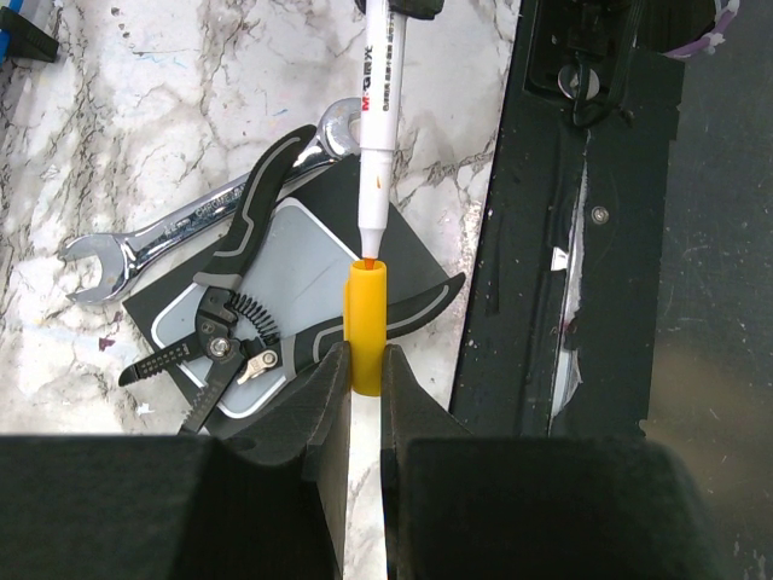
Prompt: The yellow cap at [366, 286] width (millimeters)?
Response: 12 millimeters.

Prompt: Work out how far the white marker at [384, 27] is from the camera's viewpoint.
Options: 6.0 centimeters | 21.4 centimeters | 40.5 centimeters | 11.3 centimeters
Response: 11.3 centimeters

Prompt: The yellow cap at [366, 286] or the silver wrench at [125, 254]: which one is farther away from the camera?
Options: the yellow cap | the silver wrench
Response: the silver wrench

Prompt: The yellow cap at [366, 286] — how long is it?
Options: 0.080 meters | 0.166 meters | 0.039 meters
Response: 0.039 meters

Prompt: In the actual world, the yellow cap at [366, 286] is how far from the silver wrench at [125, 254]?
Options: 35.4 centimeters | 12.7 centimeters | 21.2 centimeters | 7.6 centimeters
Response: 21.2 centimeters

